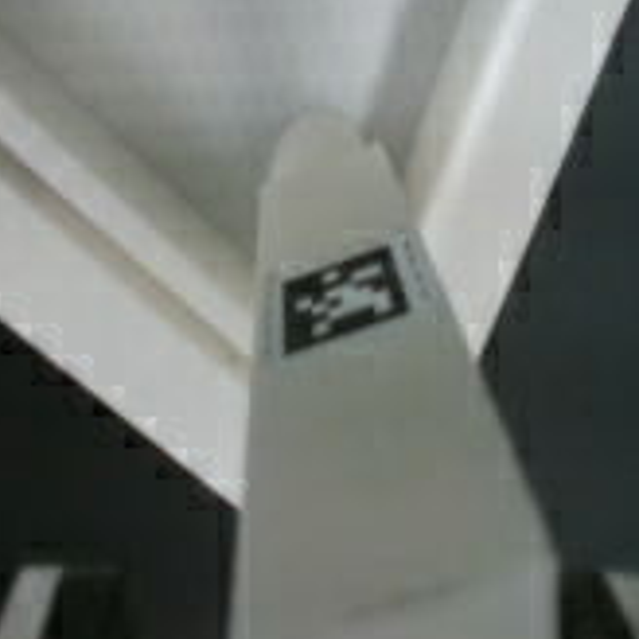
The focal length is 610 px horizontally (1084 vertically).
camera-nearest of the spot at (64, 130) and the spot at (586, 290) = the spot at (64, 130)
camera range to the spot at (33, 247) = 156 millimeters
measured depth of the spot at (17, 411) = 196 millimeters
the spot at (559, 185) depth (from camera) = 198 millimeters
